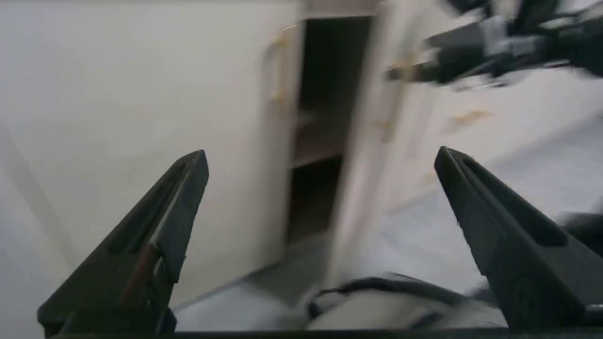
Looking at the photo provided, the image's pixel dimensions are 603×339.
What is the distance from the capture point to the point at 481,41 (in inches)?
13.75

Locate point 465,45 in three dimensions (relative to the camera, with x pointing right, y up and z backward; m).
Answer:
(0.193, 0.149, -0.357)

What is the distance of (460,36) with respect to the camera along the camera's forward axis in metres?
0.36

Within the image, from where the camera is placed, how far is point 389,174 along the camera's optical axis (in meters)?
0.85

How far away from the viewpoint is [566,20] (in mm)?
369

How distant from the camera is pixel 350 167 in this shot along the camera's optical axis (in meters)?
0.71

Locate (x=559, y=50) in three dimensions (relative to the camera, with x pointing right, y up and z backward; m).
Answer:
(0.326, 0.154, -0.383)

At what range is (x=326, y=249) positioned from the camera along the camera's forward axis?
962mm

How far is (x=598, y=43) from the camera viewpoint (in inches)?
14.76

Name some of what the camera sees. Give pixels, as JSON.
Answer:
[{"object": "shelf", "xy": [316, 141]}]

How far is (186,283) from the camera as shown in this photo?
0.74 m
